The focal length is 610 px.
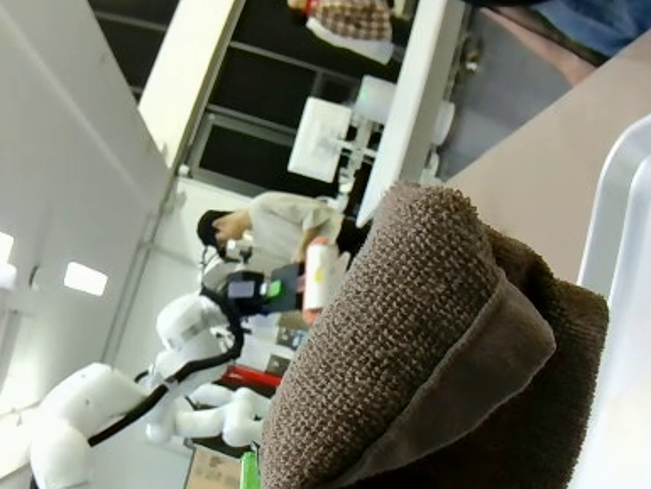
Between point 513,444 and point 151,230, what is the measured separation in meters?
5.60

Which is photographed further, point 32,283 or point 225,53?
point 225,53

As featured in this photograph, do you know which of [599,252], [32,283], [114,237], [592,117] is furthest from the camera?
[114,237]

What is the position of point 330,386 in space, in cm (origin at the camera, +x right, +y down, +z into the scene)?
(0.1, 2.6, 11.2)

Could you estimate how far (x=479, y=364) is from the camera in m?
0.12

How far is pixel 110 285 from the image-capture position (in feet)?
16.68

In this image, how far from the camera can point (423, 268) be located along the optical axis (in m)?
0.12

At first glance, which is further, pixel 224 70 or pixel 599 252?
pixel 224 70

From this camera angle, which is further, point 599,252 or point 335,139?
point 335,139

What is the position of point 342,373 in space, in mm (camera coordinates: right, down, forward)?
(3, 24, 113)

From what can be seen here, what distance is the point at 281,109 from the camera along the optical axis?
572.5 centimetres

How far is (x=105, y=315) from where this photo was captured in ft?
16.99

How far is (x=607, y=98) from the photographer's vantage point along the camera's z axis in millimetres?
578

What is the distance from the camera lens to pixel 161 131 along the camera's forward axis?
5.43 metres

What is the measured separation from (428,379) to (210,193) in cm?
560.5

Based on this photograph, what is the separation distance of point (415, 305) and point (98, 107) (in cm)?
420.5

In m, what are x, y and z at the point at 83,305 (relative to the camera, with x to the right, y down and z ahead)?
(-1.899, 0.461, 4.600)

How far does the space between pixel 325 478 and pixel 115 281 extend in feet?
17.73

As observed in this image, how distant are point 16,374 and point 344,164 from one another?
3084mm

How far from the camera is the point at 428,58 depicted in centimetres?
208.0

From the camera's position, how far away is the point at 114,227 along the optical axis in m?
4.85

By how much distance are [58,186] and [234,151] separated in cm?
226.5

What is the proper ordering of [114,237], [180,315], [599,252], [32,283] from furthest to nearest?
[114,237] → [32,283] → [180,315] → [599,252]
